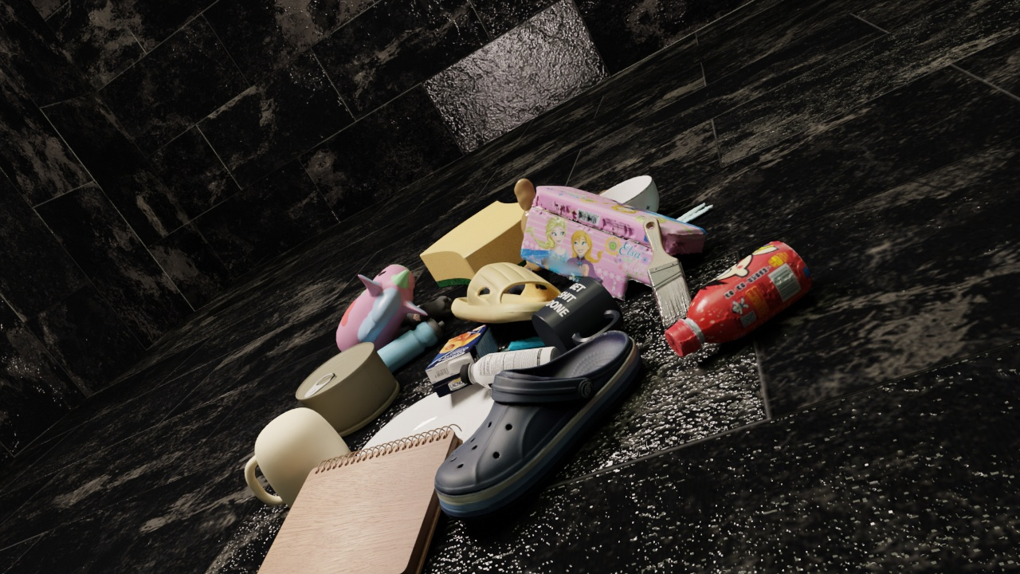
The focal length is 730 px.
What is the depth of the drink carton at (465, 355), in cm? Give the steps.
Opposite edges: (488, 326), (434, 391)
True size parallel to the image plane ≈ 10.6 cm
Size in pixels = √((488 − 434)² + (391 − 326)²) = 85 px
Depth = focal length × true size ÷ size in pixels = 730 × 10.6 ÷ 85 = 91.0 cm
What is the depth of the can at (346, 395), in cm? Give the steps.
Opposite edges: (301, 405), (377, 351)
True size parallel to the image plane ≈ 13.2 cm
Size in pixels = √((377 − 301)² + (405 − 351)²) = 93 px
Depth = focal length × true size ÷ size in pixels = 730 × 13.2 ÷ 93 = 103.6 cm
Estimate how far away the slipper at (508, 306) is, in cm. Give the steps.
Opposite edges: (453, 300), (553, 299)
True size parallel to the image plane ≈ 13.6 cm
Size in pixels = √((553 − 453)² + (300 − 299)²) = 100 px
Depth = focal length × true size ÷ size in pixels = 730 × 13.6 ÷ 100 = 99.3 cm
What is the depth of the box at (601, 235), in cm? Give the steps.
Opposite edges: (533, 196), (702, 249)
True size parallel to the image plane ≈ 23.1 cm
Size in pixels = √((702 − 533)² + (249 − 196)²) = 177 px
Depth = focal length × true size ÷ size in pixels = 730 × 23.1 ÷ 177 = 95.3 cm
